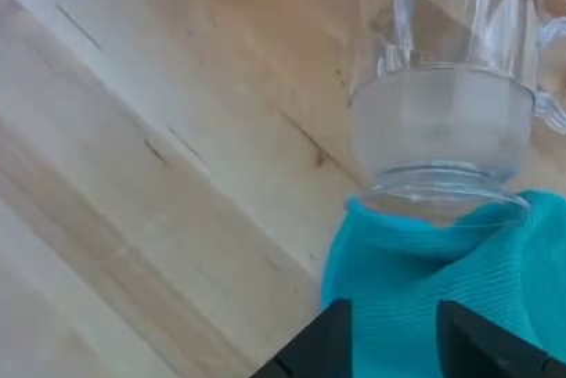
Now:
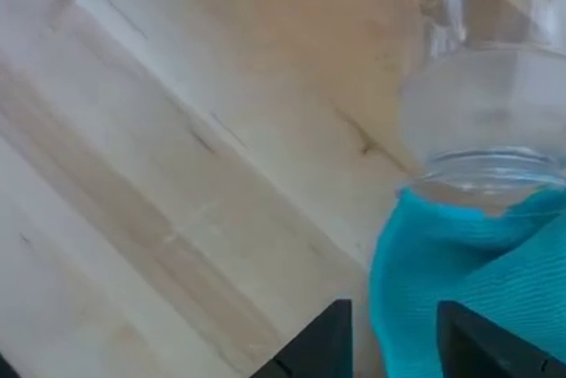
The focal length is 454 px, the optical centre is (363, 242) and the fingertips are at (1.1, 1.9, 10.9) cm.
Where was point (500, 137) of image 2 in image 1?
[444, 153]
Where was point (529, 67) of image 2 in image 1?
[468, 86]
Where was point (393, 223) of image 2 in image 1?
[344, 234]
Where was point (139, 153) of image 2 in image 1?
[90, 164]
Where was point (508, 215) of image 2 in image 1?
[456, 226]
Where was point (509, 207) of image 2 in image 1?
[457, 218]
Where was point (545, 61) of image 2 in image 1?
[483, 81]
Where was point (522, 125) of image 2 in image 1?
[463, 141]
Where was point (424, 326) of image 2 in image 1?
[373, 334]
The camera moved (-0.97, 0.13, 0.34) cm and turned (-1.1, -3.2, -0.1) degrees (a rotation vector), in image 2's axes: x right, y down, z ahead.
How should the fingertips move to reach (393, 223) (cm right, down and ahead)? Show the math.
In image 1: (344, 234)
Lens distortion: small
Corrected for the turn = (344, 234) rotated by (1.1, 3.2, 0.1) degrees = (369, 225)
Parallax in x = 369 - 393 = -24 px
Pixels from centre = 369 - 363 = 6 px
Depth = (focal length · move right - pixels from centre · move ahead) / parallax = (454 · (-0.97) - 6 · 0.34) / (-24) = (-440.38 - 2.04) / (-24) = -442.42 / (-24) = 18.4 cm
Right of the camera = (x - centre x) · depth / focal length = (393 - 363) · 18.4 / 454 = 1.2 cm
Down from the camera = (y - centre y) · depth / focal length = (223 - 242) · 18.4 / 454 = -0.8 cm
From the fingertips = (right, down, depth) - fingertips = (1.2, -0.8, 18.4) - (1.1, 1.9, 10.9) = (0.1, -2.7, 7.5) cm
If I closed now, would that point be between the fingertips? no
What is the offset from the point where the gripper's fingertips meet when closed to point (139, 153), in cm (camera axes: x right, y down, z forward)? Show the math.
In image 1: (90, 164)
Lens distortion: small, but there's too little parallax to triangulate reliably
Depth ≈ 21.1 cm
Right of the camera = (x - centre x) · depth / focal length = (139 - 363) · 21.1 / 454 = -10.4 cm
Down from the camera = (y - centre y) · depth / focal length = (153 - 242) · 21.1 / 454 = -4.1 cm
From the fingertips = (right, down, depth) - fingertips = (-10.4, -4.1, 21.1) - (1.1, 1.9, 10.9) = (-11.5, -6.0, 10.2) cm
If I closed now, would that point be between the fingertips? no
